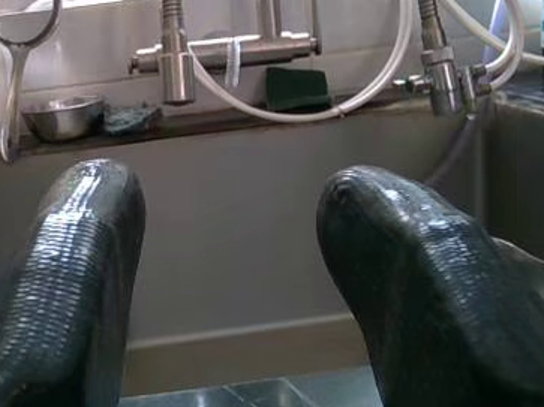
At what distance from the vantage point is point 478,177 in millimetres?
618

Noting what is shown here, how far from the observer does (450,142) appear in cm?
61.0

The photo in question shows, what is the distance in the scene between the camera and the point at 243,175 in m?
0.584

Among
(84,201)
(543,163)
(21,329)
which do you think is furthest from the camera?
(543,163)

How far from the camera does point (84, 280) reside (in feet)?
0.209

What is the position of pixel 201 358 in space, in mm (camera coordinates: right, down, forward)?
(-70, 150, 600)

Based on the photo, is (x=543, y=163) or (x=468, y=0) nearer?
(x=543, y=163)

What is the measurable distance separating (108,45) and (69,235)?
1.847 feet

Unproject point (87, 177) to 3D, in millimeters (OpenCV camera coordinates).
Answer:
(-27, -4, 87)

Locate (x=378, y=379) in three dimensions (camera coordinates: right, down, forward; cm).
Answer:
(1.5, 2.5, 9.2)

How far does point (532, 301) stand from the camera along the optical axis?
0.220 ft

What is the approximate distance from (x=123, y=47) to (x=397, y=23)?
28.2 centimetres

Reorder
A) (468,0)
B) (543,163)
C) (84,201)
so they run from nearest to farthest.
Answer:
1. (84,201)
2. (543,163)
3. (468,0)

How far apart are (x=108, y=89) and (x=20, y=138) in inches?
4.01

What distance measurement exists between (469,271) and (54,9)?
56.4cm

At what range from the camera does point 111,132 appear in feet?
1.807

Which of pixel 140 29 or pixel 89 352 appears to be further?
pixel 140 29

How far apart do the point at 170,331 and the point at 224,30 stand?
0.310m

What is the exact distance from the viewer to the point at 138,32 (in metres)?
0.589

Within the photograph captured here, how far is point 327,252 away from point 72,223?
4.7 cm

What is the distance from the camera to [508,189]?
578 millimetres

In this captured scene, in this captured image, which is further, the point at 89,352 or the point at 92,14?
the point at 92,14

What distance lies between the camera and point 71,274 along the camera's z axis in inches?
2.51
